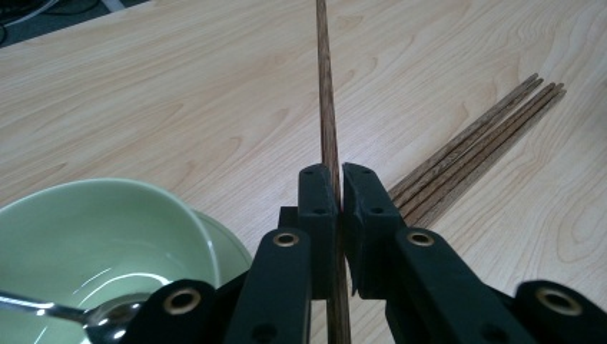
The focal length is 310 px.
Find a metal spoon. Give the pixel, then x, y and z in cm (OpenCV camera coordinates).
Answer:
[65, 314], at (-10.7, 6.5, 13.9)

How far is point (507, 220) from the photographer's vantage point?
0.724ft

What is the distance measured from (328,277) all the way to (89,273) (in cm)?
15.2

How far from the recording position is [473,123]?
0.266 metres

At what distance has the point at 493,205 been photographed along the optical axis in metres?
0.227

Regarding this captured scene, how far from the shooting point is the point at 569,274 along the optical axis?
0.201 metres

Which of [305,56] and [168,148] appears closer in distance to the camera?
[168,148]

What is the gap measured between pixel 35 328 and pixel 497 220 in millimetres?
285

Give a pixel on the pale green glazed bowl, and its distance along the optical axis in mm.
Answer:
(100, 237), 161 mm

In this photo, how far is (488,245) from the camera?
20.9cm

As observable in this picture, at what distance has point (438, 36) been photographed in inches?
13.49

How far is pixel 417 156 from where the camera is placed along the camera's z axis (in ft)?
0.816

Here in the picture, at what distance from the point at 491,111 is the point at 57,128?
0.370 metres

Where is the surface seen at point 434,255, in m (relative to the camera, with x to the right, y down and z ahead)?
(0.028, 0.018, 0.065)

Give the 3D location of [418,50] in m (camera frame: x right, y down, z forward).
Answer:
(0.123, -0.127, 0.326)

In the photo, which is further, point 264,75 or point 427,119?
point 264,75

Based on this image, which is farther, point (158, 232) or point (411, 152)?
point (411, 152)

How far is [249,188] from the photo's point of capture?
0.742 ft

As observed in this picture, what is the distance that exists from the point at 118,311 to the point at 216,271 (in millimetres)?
67
